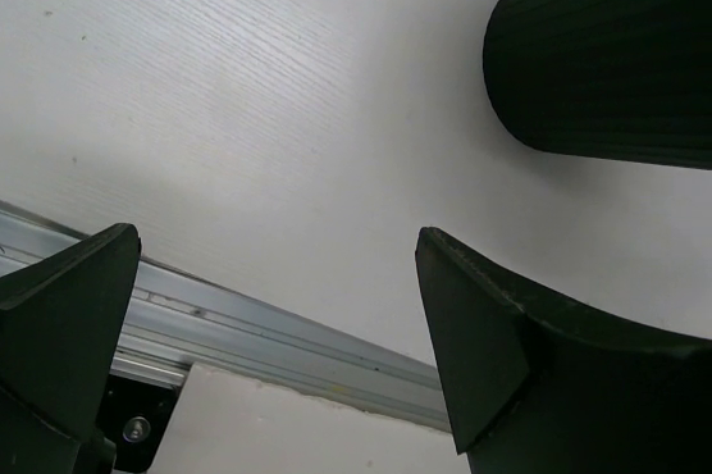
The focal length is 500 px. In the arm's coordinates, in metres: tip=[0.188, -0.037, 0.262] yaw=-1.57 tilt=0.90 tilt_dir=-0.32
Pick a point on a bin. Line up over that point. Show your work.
Bin: pixel (597, 35)
Spot straight below the gripper: (165, 188)
Offset right in the picture ≈ 0.282 m
Offset up in the picture ≈ 0.111 m
Picture right, in the arm's axes = (cos(yaw), sin(yaw)) = (cos(-1.57), sin(-1.57)) = (0.001, -1.000)
Picture up, in the arm's axes = (-sin(yaw), cos(yaw)) = (1.000, 0.001)
Move = offset right × picture right + offset up × picture up = 0.282 × (0.001, -1.000) + 0.111 × (1.000, 0.001) = (0.111, -0.282) m
Target = tip + move = (0.188, -0.037) + (0.111, -0.282) = (0.299, -0.319) m
Length of the move = √(0.111² + (-0.282)²) = 0.303 m
Lined up to begin with (within 0.02 m)? 0.303 ≥ 0.02, so no
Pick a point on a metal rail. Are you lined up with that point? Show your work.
Metal rail: pixel (213, 317)
Spot straight below the gripper: (165, 188)
Offset right in the picture ≈ 0.037 m
Offset up in the picture ≈ -0.105 m
Picture right, in the arm's axes = (cos(yaw), sin(yaw)) = (cos(-1.57), sin(-1.57)) = (0.001, -1.000)
Picture up, in the arm's axes = (-sin(yaw), cos(yaw)) = (1.000, 0.001)
Move = offset right × picture right + offset up × picture up = 0.037 × (0.001, -1.000) + (-0.105) × (1.000, 0.001) = (-0.105, -0.037) m
Target = tip + move = (0.188, -0.037) + (-0.105, -0.037) = (0.083, -0.074) m
Length of the move = √((-0.105)² + (-0.037)²) = 0.111 m
Lined up (within 0.02 m)? 0.111 ≥ 0.02, so no
